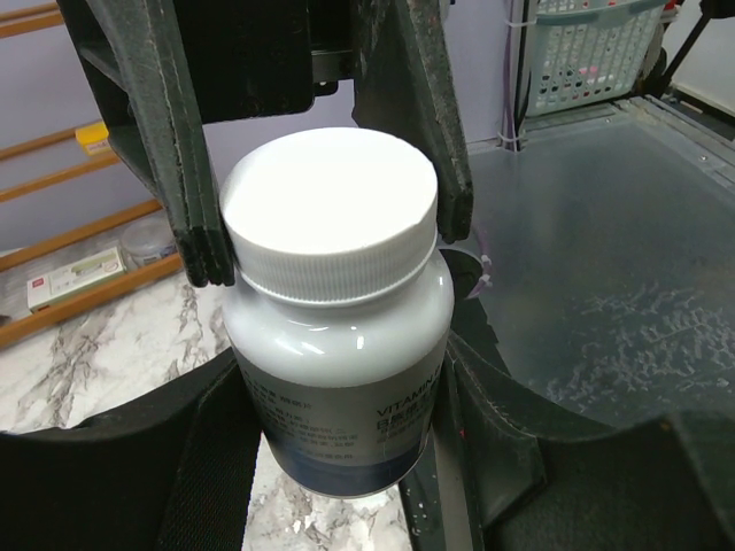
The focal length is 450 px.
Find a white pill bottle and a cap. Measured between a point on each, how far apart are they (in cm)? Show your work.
White pill bottle: pixel (338, 307), depth ~ 7.4 cm
Cap: pixel (330, 207), depth ~ 7.5 cm
Difference in the image plane ~ 1.7 cm
Depth difference = 7.5 - 7.4 = 0.1 cm
Straight-line distance = sqrt(difference in the image plane**2 + depth difference**2) = sqrt(1.7**2 + 0.1**2) = 1.7 cm
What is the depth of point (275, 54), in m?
0.132
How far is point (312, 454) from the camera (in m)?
0.101
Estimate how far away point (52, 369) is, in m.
0.496
